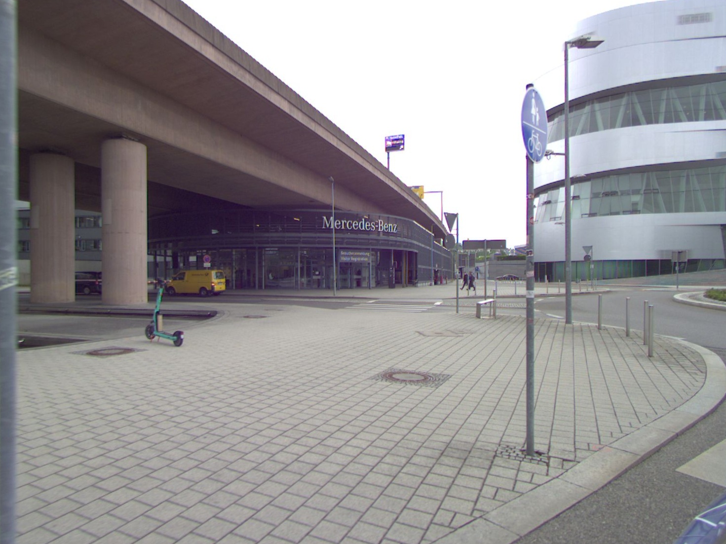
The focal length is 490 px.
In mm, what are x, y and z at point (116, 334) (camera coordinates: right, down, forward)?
(-5407, 1313, 10265)

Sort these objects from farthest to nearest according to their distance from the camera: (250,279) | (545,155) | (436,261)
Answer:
(436,261) > (250,279) > (545,155)

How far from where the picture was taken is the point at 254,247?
155ft

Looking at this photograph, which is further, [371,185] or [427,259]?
[427,259]

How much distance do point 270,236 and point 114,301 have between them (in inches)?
913

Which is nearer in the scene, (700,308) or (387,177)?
(700,308)

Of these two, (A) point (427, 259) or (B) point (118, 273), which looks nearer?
(B) point (118, 273)

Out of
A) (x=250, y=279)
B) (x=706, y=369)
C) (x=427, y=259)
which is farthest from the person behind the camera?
(x=427, y=259)

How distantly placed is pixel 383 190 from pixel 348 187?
579 centimetres

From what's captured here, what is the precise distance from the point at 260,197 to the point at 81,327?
98.7 feet

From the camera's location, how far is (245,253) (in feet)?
163

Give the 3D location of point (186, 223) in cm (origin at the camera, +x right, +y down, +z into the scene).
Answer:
(-1661, -446, 4485)

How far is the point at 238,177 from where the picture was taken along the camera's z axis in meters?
32.4

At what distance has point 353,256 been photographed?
47.8 metres

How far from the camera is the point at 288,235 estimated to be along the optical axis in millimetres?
43937

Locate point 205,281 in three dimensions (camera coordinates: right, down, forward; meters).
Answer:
(-11.76, 0.67, 35.50)

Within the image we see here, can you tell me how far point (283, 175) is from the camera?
117 ft

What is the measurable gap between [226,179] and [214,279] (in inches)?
289

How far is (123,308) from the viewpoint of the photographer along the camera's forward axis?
19.4 metres

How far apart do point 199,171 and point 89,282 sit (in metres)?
15.3

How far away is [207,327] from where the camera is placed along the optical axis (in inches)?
465

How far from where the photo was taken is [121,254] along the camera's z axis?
832 inches

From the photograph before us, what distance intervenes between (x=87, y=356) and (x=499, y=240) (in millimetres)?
21946
